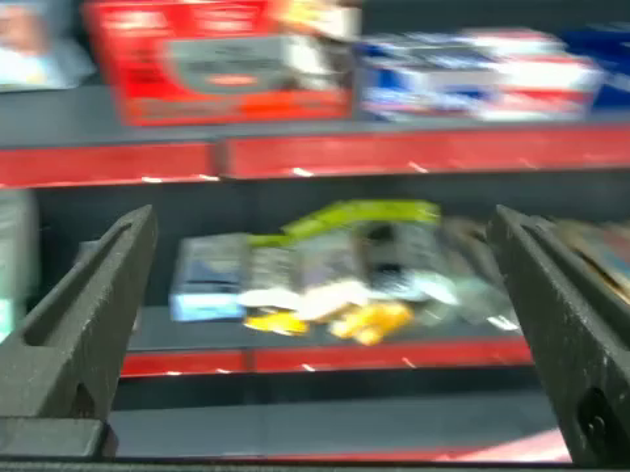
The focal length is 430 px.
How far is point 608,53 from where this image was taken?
470 mm

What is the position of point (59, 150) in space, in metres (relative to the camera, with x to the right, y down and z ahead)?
(-0.258, -0.086, 0.412)

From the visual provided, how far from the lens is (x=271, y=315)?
0.745 meters

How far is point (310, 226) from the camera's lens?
864 mm

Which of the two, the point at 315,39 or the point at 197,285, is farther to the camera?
the point at 197,285

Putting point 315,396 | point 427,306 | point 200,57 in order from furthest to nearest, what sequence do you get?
point 315,396
point 427,306
point 200,57

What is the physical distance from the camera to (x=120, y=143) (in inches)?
16.38

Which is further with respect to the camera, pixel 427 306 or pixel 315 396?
pixel 315 396

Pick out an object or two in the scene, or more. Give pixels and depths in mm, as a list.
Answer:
- red box (223,59): 401 mm

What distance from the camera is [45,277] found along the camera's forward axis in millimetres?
814

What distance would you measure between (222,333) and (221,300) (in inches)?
2.25

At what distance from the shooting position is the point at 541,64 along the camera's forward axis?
425 millimetres

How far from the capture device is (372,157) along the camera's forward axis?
0.434 metres

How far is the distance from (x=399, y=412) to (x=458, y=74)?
32.57 inches

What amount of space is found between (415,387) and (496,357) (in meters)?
0.366

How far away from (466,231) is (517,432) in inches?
19.51

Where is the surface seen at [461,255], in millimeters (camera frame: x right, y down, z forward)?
(271, 37, 817)

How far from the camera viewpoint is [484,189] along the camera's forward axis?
0.904m
